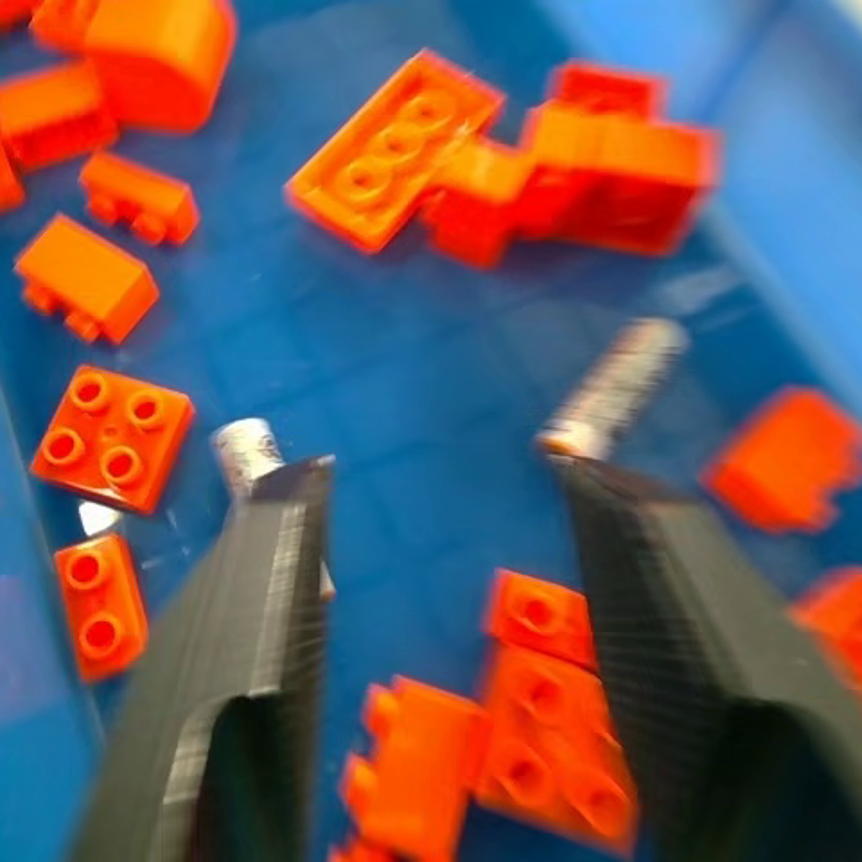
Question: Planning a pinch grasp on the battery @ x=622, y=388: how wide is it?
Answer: 1.5 cm

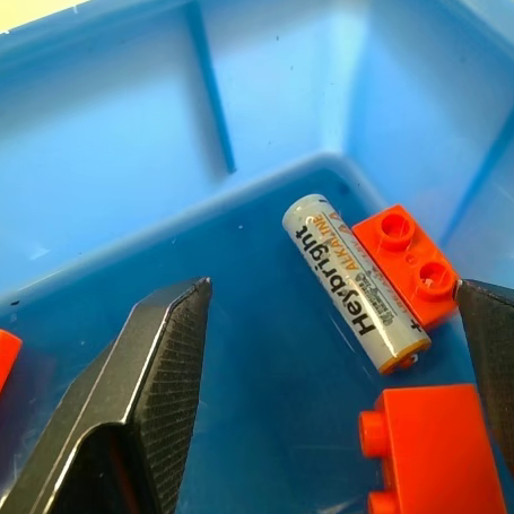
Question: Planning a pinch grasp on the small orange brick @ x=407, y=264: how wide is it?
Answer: 1.5 cm

